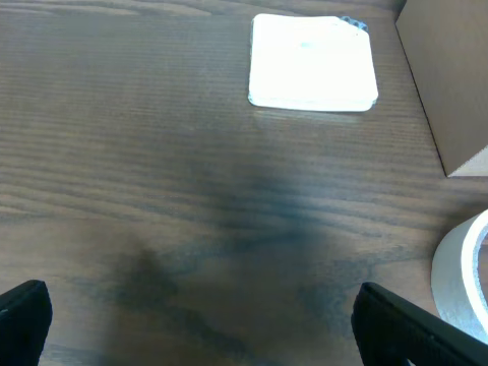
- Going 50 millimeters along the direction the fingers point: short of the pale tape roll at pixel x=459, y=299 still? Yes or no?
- no
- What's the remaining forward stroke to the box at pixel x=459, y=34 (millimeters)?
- 130 millimeters
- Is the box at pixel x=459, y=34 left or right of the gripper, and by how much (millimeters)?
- right: 145 millimeters
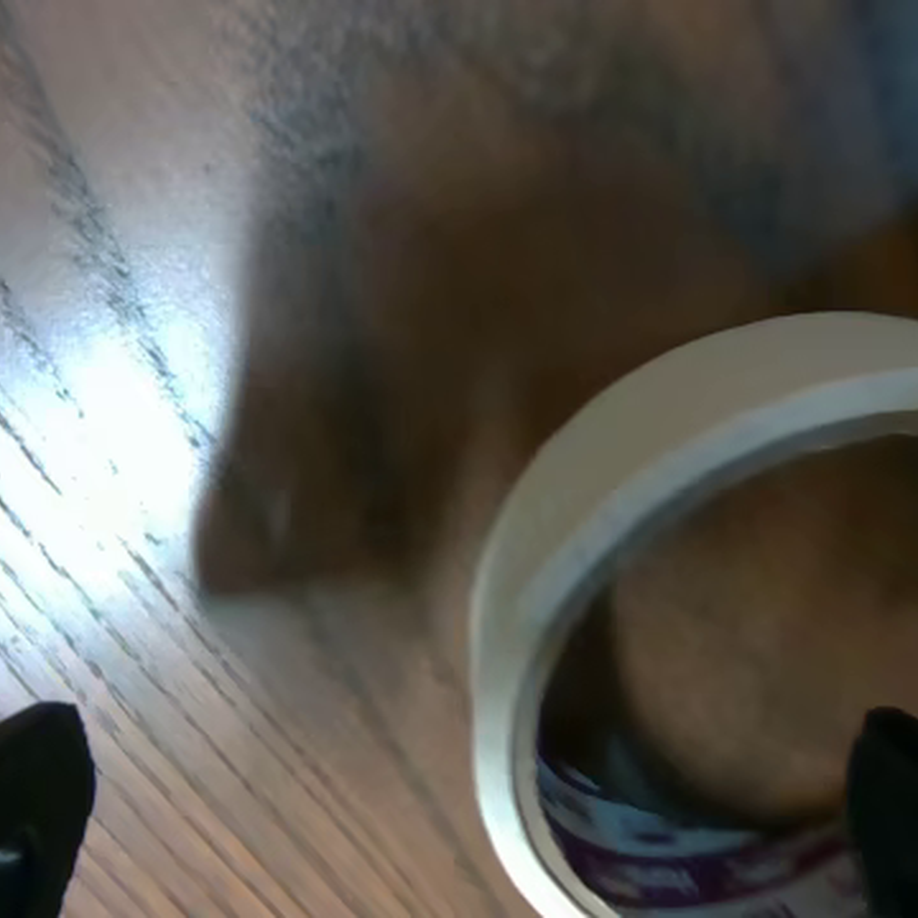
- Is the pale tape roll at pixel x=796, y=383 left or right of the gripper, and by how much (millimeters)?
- right: 33 millimeters
